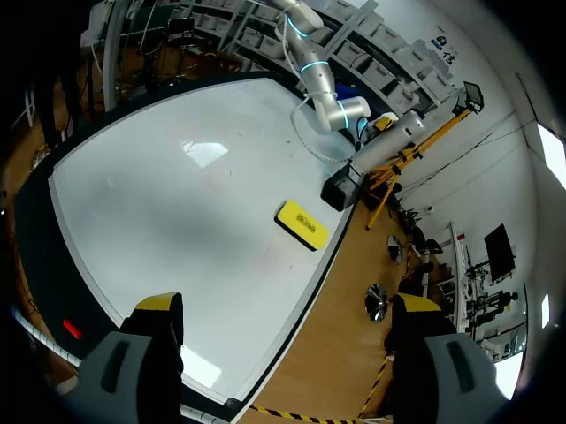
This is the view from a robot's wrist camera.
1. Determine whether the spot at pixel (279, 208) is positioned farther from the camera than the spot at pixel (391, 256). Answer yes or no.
no
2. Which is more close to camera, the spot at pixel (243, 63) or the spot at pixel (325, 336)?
spot at pixel (325, 336)
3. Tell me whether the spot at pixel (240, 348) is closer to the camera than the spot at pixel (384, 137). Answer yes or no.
yes
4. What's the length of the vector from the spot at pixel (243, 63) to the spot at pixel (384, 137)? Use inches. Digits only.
90.3
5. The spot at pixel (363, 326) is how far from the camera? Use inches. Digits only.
50.7
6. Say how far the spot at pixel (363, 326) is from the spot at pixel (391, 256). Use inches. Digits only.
36.7
